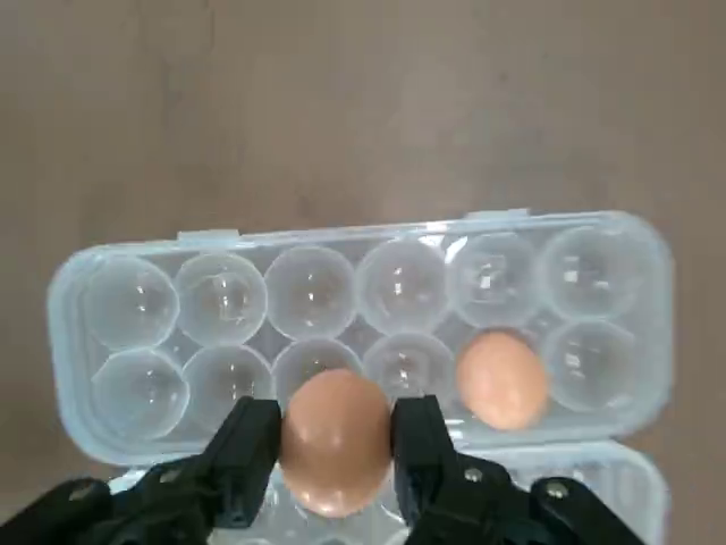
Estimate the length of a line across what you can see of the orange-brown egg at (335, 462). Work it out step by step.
True span ≈ 4.3 cm
Endpoints: (335, 369), (335, 517)
Span in the image = 517 - 369 = 148 px
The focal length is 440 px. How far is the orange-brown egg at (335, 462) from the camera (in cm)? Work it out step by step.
Depth = focal length · true span / span in the image = 440 · 4.3 / 148 = 12.8 cm
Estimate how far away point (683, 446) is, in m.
0.26
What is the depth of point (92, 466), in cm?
26.0
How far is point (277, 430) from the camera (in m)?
0.13
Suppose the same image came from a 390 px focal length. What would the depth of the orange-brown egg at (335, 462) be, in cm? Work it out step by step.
Depth = focal length · true span / span in the image = 390 · 4.3 / 148 = 11.3 cm
